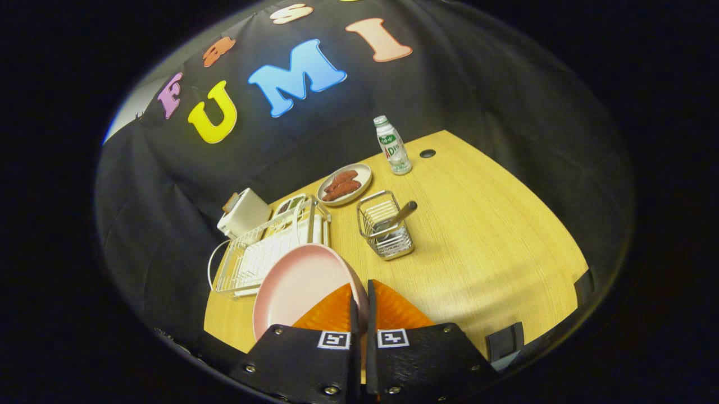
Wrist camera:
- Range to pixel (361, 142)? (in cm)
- roughly 66.4 centimeters
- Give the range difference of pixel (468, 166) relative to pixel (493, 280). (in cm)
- roughly 21.1 centimeters
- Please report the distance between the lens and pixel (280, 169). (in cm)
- roughly 72.0 centimeters
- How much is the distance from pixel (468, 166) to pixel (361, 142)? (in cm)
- roughly 41.6 centimeters
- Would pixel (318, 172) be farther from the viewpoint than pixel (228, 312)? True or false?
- true
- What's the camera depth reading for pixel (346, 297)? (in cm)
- roughly 11.0 centimeters
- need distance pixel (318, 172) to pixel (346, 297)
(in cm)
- roughly 70.4 centimeters
